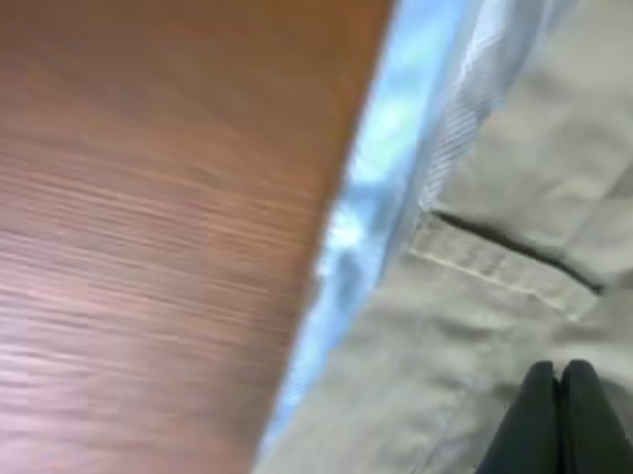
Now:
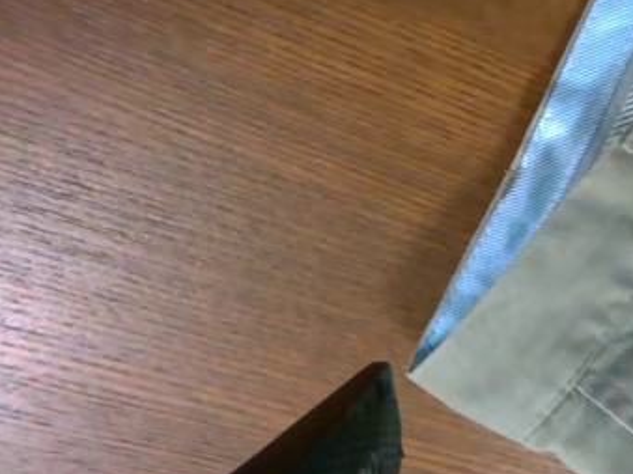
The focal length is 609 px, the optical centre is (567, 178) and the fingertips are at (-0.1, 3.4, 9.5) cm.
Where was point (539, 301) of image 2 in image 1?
[348, 420]
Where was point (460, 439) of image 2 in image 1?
out of view
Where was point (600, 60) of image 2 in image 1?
[389, 155]
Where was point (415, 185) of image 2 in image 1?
[219, 304]
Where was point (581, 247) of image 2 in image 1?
[387, 357]
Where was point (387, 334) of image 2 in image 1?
[221, 456]
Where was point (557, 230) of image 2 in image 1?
[355, 345]
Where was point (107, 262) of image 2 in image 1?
out of view
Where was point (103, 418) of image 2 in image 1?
out of view
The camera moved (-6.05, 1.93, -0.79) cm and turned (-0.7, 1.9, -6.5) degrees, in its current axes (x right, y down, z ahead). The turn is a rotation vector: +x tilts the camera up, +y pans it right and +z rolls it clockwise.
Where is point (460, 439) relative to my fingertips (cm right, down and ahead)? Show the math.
Match in image 1: out of view, so can't triangulate
Estimated depth ≈ 18.0 cm
Right of the camera = (x - centre x) × depth / focal length = (460 - 567) × 18.0 / 609 = -3.2 cm
Down from the camera = (y - centre y) × depth / focal length = (439 - 178) × 18.0 / 609 = 7.7 cm
From the fingertips = (right, down, depth) - fingertips = (-3.2, 7.7, 18.0) - (-0.1, 3.4, 9.5) = (-3.1, 4.3, 8.5) cm
Between the fingers? no
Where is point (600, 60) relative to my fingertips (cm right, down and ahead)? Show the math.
Match in image 1: (389, 155)
Lens distortion: small
With the camera's turn undone = (389, 155) rotated by (0.7, -1.9, 6.5) degrees = (371, 126)
Disparity in x = 371 - 600 = -229 px
Pixels from centre = 371 - 567 = -196 px
Depth = (focal length × move right - pixels from centre × move ahead) / disparity = (609 × (-6.05) - (-196) × (-0.79)) / (-229) = (-3684.45 - 154.84) / (-229) = -3839.29 / (-229) = 16.8 cm
Right of the camera = (x - centre x) × depth / focal length = (600 - 567) × 16.8 / 609 = 0.9 cm
Down from the camera = (y - centre y) × depth / focal length = (60 - 178) × 16.8 / 609 = -3.3 cm
From the fingertips = (right, down, depth) - fingertips = (0.9, -3.3, 16.8) - (-0.1, 3.4, 9.5) = (1.0, -6.7, 7.3) cm
Between the fingers? no
